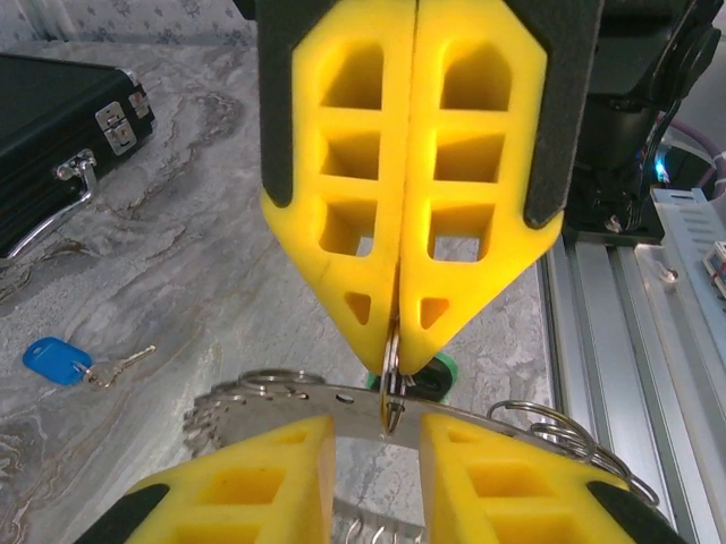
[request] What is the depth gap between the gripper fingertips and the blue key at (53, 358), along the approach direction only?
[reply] 148 millimetres
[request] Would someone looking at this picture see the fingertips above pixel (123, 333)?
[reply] no
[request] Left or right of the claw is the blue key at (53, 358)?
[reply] left
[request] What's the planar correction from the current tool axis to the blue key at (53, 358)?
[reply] left: 194 millimetres; down: 91 millimetres
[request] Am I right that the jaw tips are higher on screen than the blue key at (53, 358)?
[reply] no
